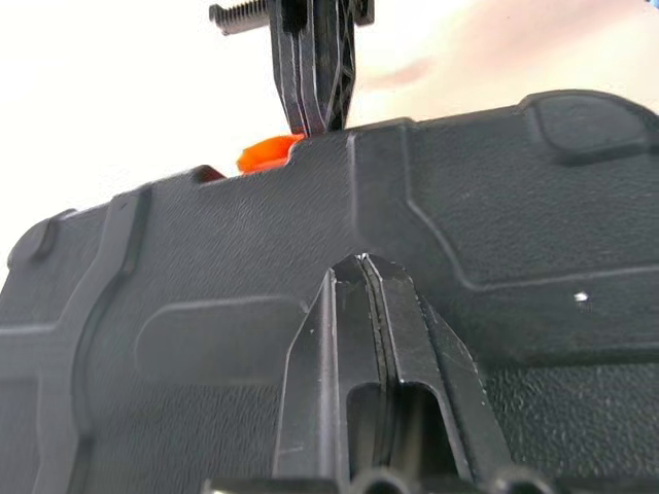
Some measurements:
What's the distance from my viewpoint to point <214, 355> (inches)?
4.7 in
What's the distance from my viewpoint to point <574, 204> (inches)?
4.0 in
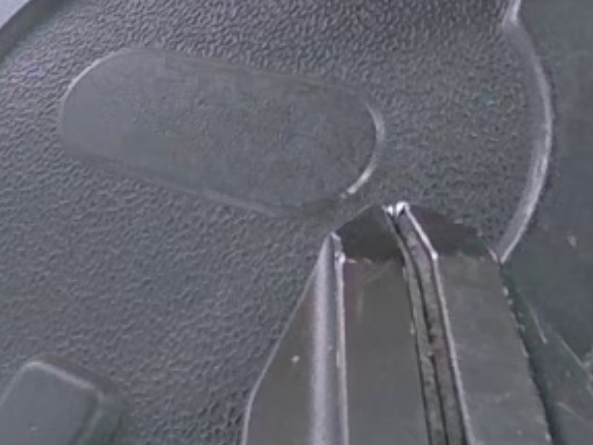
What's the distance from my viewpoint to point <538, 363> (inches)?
2.7 in
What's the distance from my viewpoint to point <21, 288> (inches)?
4.8 in
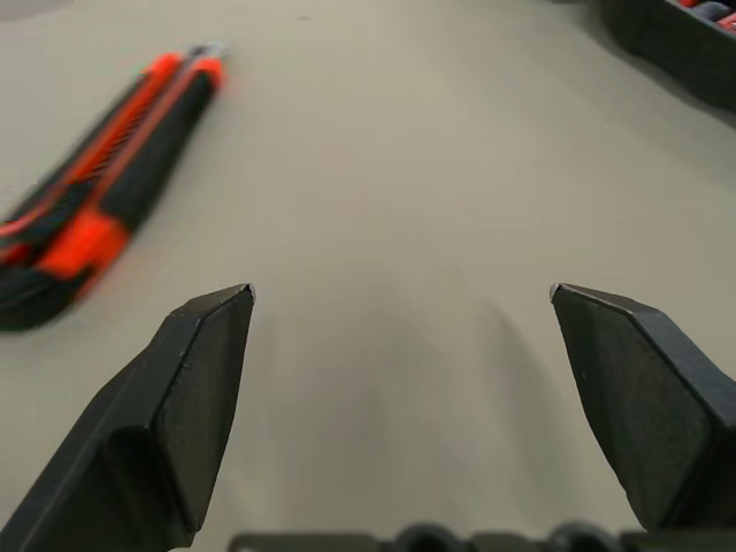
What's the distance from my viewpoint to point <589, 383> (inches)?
3.4 in
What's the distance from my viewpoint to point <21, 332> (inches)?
5.5 in
